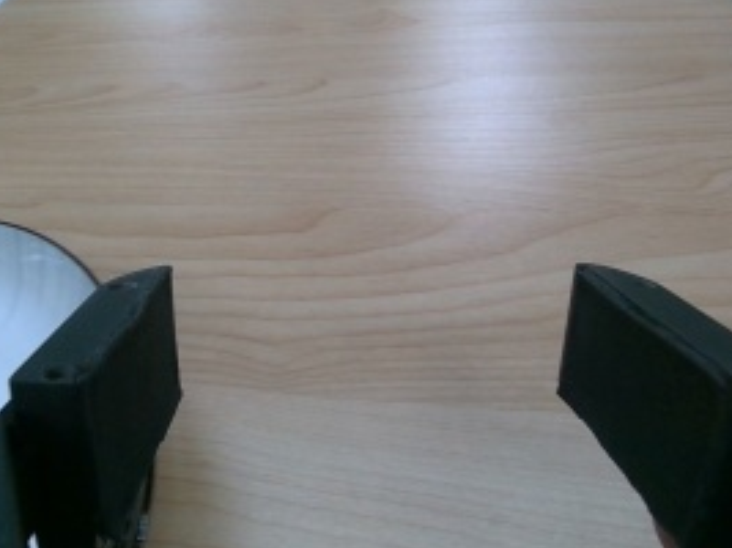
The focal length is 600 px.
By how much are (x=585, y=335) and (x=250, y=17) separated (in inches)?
12.89

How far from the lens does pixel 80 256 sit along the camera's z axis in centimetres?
23.5

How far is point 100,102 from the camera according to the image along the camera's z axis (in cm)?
30.9

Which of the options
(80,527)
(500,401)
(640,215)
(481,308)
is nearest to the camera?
(80,527)

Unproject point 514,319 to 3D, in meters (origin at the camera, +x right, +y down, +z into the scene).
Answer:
(0.050, 0.015, 0.206)

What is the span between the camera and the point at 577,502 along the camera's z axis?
16.6 cm

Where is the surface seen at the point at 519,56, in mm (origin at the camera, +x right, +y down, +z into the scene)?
(78, -112, 309)

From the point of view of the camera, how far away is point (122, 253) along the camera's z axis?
235 mm

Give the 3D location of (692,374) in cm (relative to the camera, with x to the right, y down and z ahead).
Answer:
(3.9, 1.2, 7.5)

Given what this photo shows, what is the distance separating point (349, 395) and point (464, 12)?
0.252 meters

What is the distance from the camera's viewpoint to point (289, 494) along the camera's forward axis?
17.0cm

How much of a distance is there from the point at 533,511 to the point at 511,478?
0.010 m

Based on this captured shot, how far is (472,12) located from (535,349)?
227 mm

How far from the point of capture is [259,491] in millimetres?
171

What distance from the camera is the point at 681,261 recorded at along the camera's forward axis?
218 mm

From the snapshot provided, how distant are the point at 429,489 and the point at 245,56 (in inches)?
10.12

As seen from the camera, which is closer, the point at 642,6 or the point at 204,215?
the point at 204,215

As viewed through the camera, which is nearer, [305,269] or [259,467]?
[259,467]

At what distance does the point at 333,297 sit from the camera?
0.215m

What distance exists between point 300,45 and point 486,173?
146 mm

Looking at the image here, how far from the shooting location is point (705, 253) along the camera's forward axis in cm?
22.0

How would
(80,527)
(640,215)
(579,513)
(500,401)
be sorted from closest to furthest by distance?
1. (80,527)
2. (579,513)
3. (500,401)
4. (640,215)
